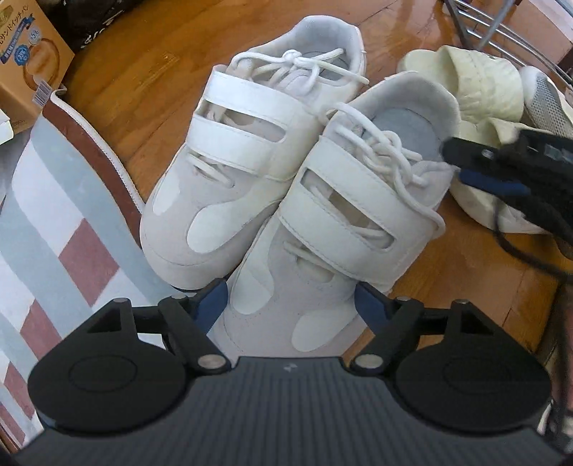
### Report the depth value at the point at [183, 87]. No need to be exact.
The depth of the point at [183, 87] is 25 cm.

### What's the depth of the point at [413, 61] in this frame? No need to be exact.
The point at [413, 61] sits 22 cm from the camera.

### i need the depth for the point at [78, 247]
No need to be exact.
The camera sees the point at [78, 247] at a depth of 20 cm.

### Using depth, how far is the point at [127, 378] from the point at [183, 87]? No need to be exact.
Measured point to point, the point at [127, 378] and the point at [183, 87] are 29 cm apart.

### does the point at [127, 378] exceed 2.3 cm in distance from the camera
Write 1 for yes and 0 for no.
1

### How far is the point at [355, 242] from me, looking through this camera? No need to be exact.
The distance from the camera to the point at [355, 242] is 13 cm.

